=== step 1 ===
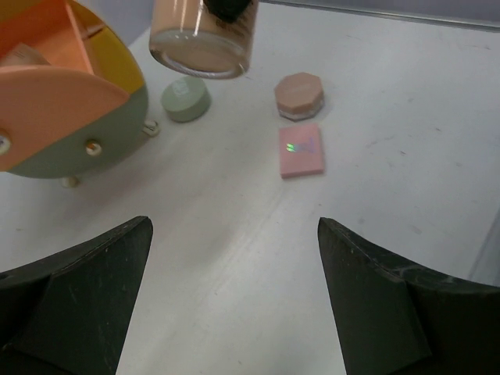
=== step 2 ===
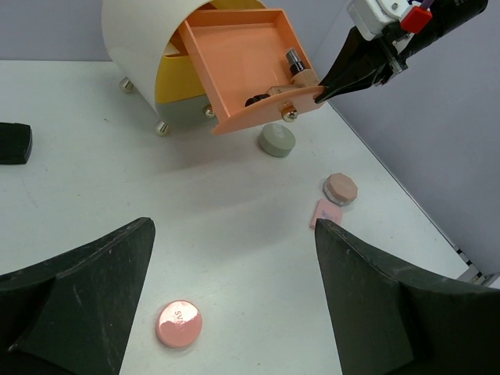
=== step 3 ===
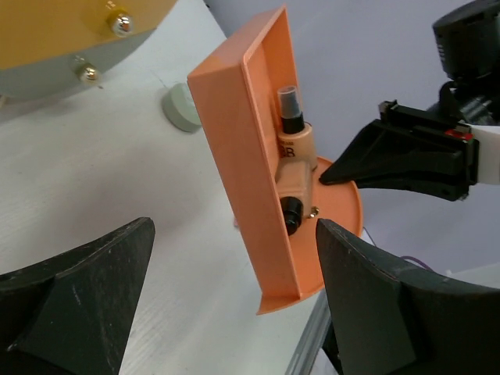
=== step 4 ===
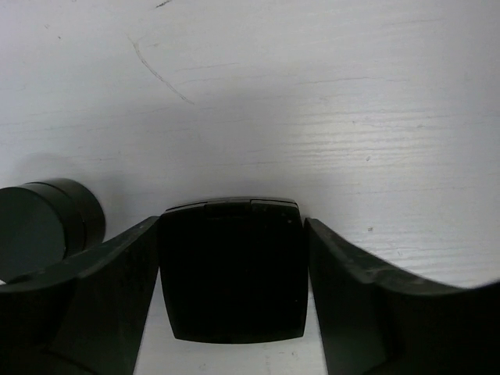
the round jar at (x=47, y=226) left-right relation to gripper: Left.
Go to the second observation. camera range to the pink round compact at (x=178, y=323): 37.5cm.
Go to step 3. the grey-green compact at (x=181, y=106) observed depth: 46.6cm.
